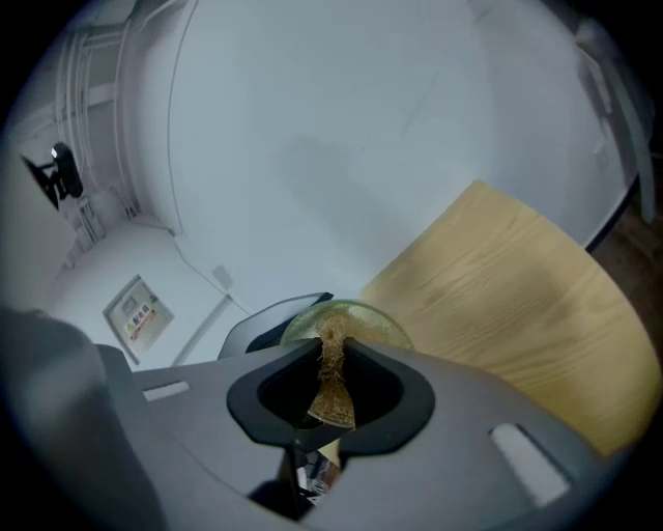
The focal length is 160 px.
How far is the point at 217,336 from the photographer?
908 mm

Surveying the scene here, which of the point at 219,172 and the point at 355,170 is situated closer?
the point at 355,170

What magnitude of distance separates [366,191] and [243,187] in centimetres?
51.0

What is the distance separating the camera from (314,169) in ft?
1.505

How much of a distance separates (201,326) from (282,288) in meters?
0.704

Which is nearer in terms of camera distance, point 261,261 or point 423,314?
point 423,314

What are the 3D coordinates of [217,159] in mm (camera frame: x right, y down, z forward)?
(-521, -454, 528)

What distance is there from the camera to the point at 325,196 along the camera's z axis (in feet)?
1.650

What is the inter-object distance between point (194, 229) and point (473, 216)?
1502 millimetres

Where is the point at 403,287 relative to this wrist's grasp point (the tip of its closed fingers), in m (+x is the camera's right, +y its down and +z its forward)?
(0.203, 0.022, 0.311)

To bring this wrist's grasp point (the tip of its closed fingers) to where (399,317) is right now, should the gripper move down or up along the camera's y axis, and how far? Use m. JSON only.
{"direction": "down", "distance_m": 0.090}

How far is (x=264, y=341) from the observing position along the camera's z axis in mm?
111

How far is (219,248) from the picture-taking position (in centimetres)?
93.3

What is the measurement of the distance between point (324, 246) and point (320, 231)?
6.4cm

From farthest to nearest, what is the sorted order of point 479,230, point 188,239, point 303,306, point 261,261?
point 188,239 → point 261,261 → point 479,230 → point 303,306

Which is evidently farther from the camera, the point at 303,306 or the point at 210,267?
the point at 210,267

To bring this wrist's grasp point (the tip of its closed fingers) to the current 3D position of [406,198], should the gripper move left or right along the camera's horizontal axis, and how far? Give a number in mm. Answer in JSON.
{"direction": "right", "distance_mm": 223}

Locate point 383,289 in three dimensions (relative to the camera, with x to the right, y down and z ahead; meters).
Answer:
(0.171, 0.098, 0.517)

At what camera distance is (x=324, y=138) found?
391mm

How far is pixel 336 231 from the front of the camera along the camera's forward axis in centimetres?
57.2

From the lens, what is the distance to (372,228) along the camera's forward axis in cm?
51.8

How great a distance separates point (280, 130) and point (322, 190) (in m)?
0.248

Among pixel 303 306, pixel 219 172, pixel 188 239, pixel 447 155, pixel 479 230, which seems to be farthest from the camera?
pixel 188 239

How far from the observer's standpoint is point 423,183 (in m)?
0.381

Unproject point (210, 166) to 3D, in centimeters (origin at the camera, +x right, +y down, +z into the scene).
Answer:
(-58.4, -44.9, 56.1)

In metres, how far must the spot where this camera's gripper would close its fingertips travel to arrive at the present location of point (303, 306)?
0.029

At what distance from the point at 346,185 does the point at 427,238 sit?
296mm
